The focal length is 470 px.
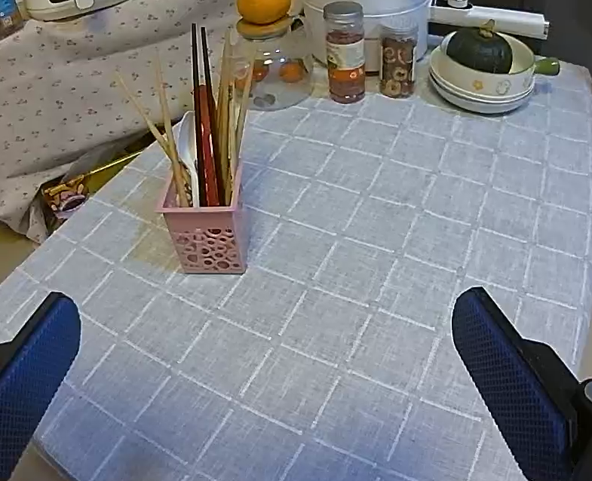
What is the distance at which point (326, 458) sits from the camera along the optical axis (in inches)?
13.91

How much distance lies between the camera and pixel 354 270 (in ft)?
1.574

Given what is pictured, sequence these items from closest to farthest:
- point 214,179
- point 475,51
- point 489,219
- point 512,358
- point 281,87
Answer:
1. point 512,358
2. point 214,179
3. point 489,219
4. point 475,51
5. point 281,87

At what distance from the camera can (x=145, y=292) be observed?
1.574ft

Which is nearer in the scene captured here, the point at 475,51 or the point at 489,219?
the point at 489,219

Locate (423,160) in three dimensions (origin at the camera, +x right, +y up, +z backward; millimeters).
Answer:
(166, 100, -580)

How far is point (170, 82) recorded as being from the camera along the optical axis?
0.839m

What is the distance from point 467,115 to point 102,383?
0.587m

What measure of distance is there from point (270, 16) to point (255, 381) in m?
0.483

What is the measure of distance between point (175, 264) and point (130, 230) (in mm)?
86

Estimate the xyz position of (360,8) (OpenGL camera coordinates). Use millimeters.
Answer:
(94, 317, -582)

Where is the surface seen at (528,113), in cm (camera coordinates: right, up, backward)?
(35.6, 17.9, -62.3)

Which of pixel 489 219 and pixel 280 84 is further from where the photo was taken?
pixel 280 84

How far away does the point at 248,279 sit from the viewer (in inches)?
19.07

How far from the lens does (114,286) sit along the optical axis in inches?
19.20

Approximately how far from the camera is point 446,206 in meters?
0.523

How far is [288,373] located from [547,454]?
0.351 meters

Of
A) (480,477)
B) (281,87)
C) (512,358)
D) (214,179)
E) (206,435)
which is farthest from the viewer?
(281,87)

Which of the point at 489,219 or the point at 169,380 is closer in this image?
the point at 169,380

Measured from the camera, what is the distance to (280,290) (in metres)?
0.472

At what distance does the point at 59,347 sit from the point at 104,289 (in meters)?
0.416

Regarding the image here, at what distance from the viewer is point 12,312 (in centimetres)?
46.6

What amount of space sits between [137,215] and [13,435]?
19.82 inches
